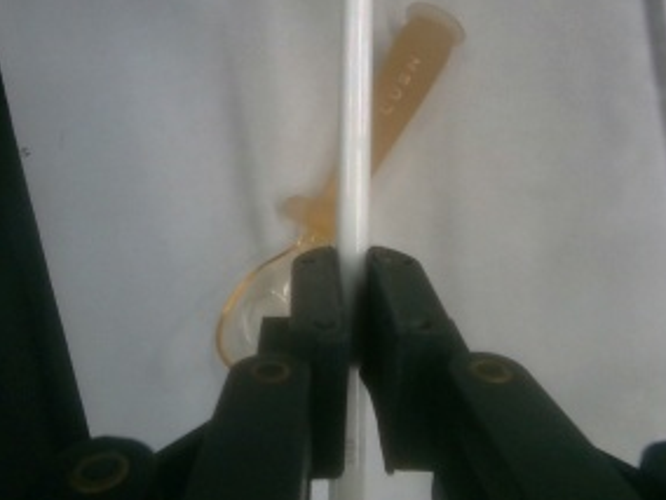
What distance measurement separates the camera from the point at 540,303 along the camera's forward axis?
0.185m

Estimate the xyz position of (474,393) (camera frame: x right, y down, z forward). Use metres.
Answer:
(0.017, 0.017, 0.062)

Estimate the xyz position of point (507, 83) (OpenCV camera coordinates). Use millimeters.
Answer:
(61, -58, 181)

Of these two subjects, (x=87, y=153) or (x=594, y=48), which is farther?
(x=594, y=48)

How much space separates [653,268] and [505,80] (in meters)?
0.087

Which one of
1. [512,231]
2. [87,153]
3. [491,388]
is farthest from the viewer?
[512,231]

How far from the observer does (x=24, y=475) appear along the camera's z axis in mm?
171

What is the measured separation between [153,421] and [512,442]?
14.5 cm

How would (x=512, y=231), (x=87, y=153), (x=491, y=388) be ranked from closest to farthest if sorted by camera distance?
1. (x=491, y=388)
2. (x=87, y=153)
3. (x=512, y=231)

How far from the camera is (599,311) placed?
0.617 ft

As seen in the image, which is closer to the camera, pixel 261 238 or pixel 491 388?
pixel 491 388

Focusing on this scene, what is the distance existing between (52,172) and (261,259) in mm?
74

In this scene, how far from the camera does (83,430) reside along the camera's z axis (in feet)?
0.540

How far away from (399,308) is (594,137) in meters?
0.145

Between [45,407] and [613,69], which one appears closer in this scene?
[45,407]

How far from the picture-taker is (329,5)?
17.1cm

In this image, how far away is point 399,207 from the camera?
6.98 inches

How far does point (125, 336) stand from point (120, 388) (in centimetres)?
1.8

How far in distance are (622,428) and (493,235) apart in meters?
0.087

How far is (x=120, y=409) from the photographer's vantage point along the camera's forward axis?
6.58 inches

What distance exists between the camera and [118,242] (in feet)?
0.541

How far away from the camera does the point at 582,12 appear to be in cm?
18.3

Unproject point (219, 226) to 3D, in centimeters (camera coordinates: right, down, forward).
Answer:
(-3.8, -0.8, 16.9)
